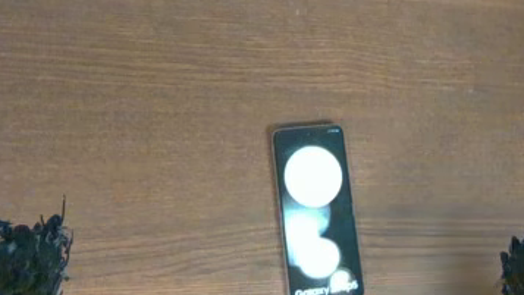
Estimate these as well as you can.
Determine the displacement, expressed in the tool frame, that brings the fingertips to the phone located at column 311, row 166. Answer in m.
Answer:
0.017 m right, 0.195 m down and 0.311 m forward
